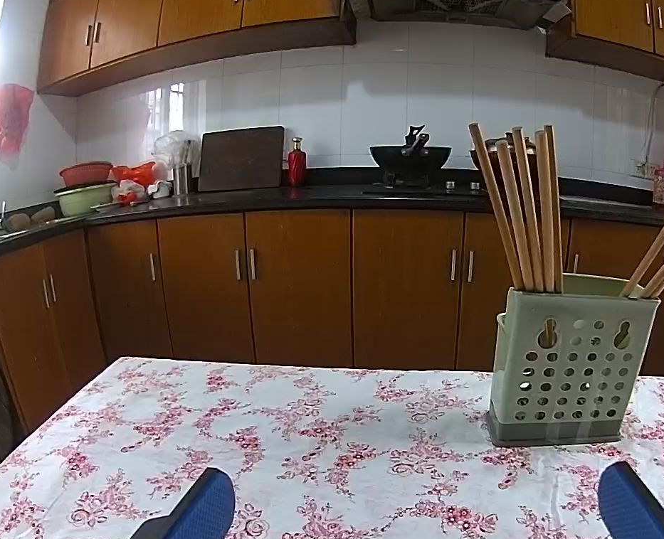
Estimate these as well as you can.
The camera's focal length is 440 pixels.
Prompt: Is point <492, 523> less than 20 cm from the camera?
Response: no

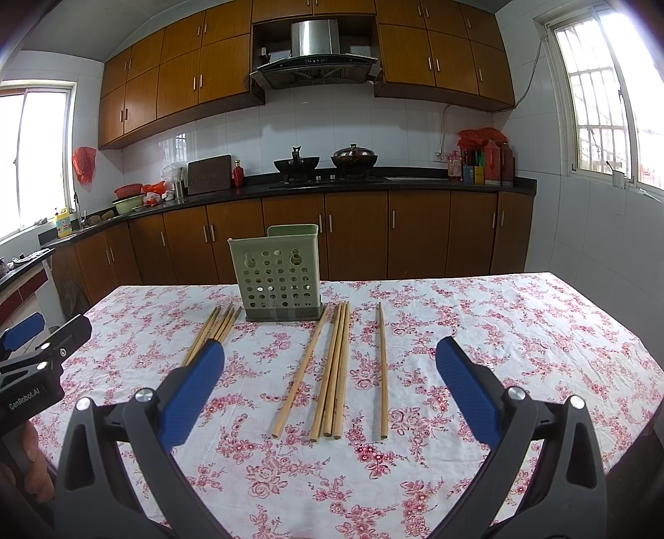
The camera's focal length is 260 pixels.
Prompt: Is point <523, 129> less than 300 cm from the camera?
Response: yes

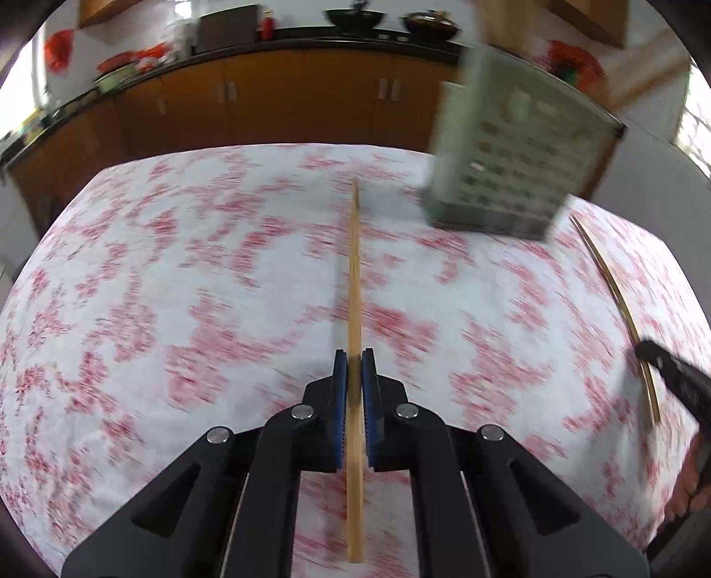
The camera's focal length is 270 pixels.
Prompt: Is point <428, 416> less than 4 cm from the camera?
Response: no

